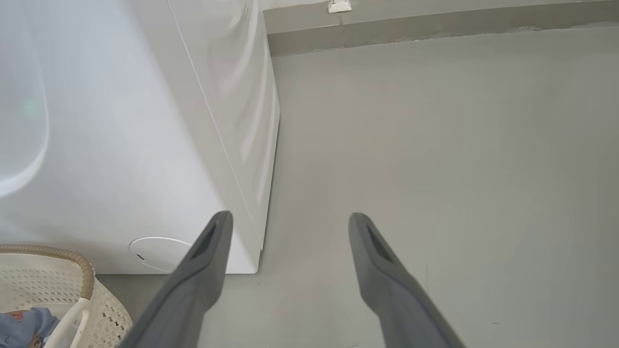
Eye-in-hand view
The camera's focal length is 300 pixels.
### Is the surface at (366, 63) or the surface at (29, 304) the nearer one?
Between the surface at (366, 63) and the surface at (29, 304), the one more in the foreground is the surface at (29, 304).

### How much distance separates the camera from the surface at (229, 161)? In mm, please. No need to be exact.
From the lens, the surface at (229, 161) is about 304 mm away.

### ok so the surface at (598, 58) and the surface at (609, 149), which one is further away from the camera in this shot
Given the surface at (598, 58) and the surface at (609, 149), the farther one from the lens is the surface at (598, 58).

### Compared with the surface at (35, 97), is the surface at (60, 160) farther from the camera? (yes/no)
yes

